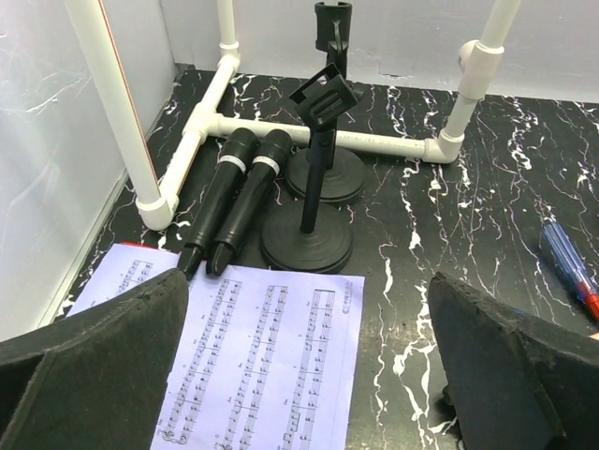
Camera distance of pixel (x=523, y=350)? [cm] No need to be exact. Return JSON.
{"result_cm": 8}

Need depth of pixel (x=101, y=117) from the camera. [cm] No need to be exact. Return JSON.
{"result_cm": 53}

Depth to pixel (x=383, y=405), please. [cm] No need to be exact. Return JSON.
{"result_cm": 37}

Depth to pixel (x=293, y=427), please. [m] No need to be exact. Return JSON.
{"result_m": 0.35}

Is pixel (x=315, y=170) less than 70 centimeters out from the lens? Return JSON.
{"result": true}

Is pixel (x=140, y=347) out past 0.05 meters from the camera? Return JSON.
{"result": true}

